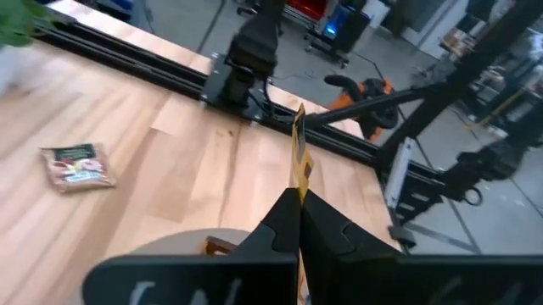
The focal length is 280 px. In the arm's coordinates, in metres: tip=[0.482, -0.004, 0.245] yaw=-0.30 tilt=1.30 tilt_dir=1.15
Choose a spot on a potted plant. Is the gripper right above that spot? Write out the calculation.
Potted plant: at (23, 13)
Going straight down, the gripper lands: below the image
Gap right in the image ≈ -0.282 m
Gap up in the image ≈ 0.271 m
Image right, in the arm's axes = (cos(yaw), sin(yaw)) = (cos(-0.30), sin(-0.30)) = (0.955, -0.296)
Image up, in the arm's axes = (-sin(yaw), cos(yaw)) = (0.296, 0.955)
Move = gap right × image right + gap up × image up = -0.282 × (0.955, -0.296) + 0.271 × (0.296, 0.955) = (-0.189, 0.342) m
Target = tip + move = (0.482, -0.004) + (-0.189, 0.342) = (0.293, 0.338) m
Distance to move = √((-0.189)² + 0.342²) = 0.391 m
Lined up (within 0.02 m)? 0.391 ≥ 0.02, so no
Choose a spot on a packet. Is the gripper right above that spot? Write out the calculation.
Packet: at (78, 166)
Going straight down, the gripper lands: below the image
Gap right in the image ≈ -0.176 m
Gap up in the image ≈ 0.183 m
Image right, in the arm's axes = (cos(yaw), sin(yaw)) = (cos(-0.30), sin(-0.30)) = (0.955, -0.296)
Image up, in the arm's axes = (-sin(yaw), cos(yaw)) = (0.296, 0.955)
Move = gap right × image right + gap up × image up = -0.176 × (0.955, -0.296) + 0.183 × (0.296, 0.955) = (-0.114, 0.227) m
Target = tip + move = (0.482, -0.004) + (-0.114, 0.227) = (0.368, 0.223) m
Distance to move = √((-0.114)² + 0.227²) = 0.254 m
Lined up (within 0.02 m)? 0.254 ≥ 0.02, so no
